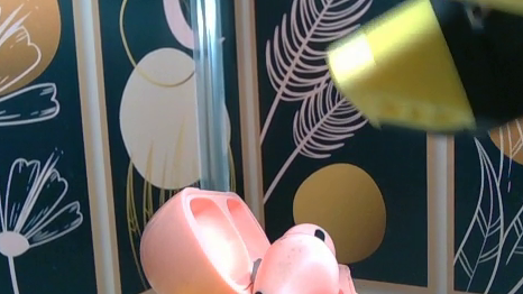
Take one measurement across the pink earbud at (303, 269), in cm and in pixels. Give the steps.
Actual span ~ 1.4 cm
Edge pixels: (254, 273), (338, 267)
Span in pixels = sqrt((338 - 254)**2 + (273 - 267)**2) = 84 px
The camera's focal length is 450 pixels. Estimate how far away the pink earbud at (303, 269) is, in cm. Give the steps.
Distance from the camera = focal length * actual span / span in pixels = 450 * 1.4 / 84 = 7.5 cm
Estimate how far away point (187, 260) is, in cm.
7.3
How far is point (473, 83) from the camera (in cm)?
18.5
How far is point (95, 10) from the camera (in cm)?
65.1
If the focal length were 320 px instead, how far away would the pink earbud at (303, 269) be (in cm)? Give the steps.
Distance from the camera = focal length * actual span / span in pixels = 320 * 1.4 / 84 = 5.3 cm
